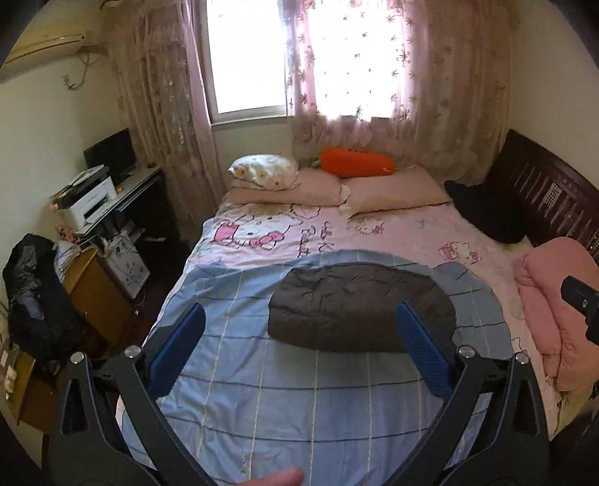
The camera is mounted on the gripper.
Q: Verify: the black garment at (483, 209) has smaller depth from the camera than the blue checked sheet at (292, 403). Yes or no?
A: no
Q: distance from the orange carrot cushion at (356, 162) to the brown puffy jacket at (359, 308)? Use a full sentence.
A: The vector from the orange carrot cushion at (356, 162) to the brown puffy jacket at (359, 308) has a length of 101.6cm.
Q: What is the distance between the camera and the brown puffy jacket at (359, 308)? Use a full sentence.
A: The brown puffy jacket at (359, 308) appears at a camera distance of 62.1cm.
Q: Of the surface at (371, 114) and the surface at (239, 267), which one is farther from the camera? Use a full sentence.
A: In terms of distance to the camera, between the surface at (239, 267) and the surface at (371, 114) the larger belongs to the surface at (371, 114).
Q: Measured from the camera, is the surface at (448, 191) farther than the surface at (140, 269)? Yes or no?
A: no
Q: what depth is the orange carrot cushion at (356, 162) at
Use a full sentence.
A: From the viewpoint of this photo, the orange carrot cushion at (356, 162) is 135.7cm away.
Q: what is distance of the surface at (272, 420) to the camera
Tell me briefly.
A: The depth of the surface at (272, 420) is 48.1cm.
